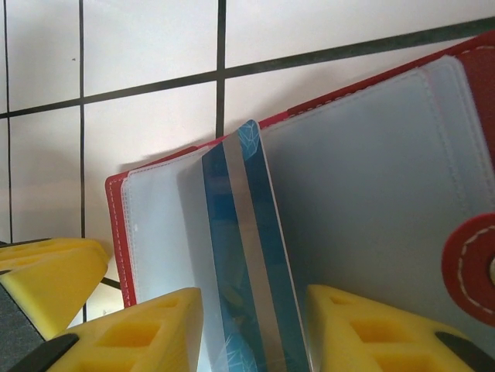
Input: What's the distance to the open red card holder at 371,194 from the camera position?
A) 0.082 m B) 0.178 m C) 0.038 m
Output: A)
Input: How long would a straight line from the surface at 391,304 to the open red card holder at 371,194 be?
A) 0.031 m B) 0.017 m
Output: A)
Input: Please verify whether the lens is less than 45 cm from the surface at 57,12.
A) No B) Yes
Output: B)
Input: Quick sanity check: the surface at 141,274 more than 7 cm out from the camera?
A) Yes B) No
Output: A)
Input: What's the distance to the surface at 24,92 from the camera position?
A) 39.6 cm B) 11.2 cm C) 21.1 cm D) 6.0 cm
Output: C)
